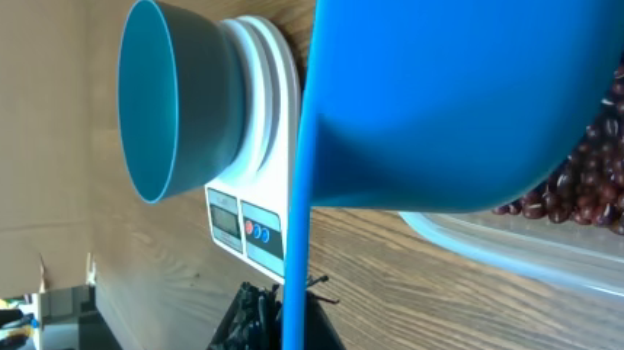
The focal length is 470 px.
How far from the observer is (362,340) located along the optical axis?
337mm

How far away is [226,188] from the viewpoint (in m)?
0.445

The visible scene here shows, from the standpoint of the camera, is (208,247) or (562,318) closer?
(562,318)

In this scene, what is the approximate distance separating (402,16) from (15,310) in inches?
17.06

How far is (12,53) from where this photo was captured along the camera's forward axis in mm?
972

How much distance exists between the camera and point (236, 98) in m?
0.343

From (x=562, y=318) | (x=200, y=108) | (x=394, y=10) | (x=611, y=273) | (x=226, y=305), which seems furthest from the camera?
(x=226, y=305)

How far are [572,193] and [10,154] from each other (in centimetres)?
113.2

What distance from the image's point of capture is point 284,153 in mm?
363

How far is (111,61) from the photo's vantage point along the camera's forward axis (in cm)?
87.7

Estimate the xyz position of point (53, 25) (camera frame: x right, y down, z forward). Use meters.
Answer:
(-0.586, -0.338, 1.013)

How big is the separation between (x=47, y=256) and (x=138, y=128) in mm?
843

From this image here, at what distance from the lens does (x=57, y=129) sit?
3.487 ft

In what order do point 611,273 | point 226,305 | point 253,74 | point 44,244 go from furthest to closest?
point 44,244
point 226,305
point 253,74
point 611,273

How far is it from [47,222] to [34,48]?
1.328 feet

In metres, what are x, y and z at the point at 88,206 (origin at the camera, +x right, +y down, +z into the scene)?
(-0.548, 0.078, 1.132)

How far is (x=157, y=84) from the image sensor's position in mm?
440

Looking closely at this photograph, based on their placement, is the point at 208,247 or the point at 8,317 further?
the point at 208,247

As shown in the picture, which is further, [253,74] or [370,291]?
[253,74]

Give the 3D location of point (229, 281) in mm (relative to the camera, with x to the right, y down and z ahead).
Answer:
(-88, 111, 504)

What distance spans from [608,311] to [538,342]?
0.038m

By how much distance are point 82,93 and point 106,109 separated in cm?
21.2

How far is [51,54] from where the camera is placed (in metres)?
1.023
